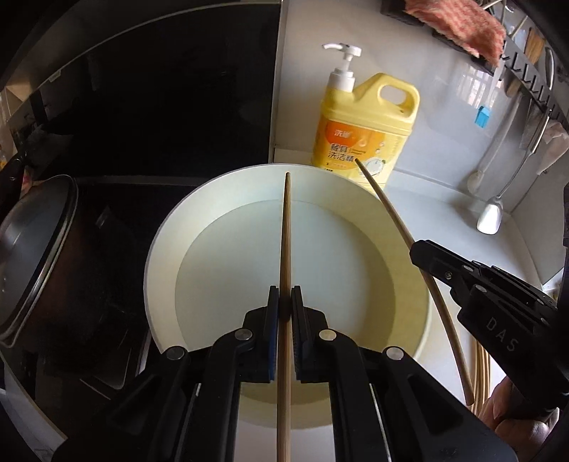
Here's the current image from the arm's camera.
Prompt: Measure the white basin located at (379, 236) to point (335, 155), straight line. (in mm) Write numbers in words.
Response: One hundred twenty-nine millimetres.

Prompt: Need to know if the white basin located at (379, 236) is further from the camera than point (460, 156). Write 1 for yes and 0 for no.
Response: 0

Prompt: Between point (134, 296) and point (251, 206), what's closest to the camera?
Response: Point (134, 296).

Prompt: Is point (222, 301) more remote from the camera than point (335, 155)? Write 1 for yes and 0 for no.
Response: 0

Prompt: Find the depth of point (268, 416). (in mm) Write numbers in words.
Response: One hundred twenty-one millimetres.

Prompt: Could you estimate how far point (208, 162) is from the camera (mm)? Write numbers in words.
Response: Three hundred twenty-four millimetres.

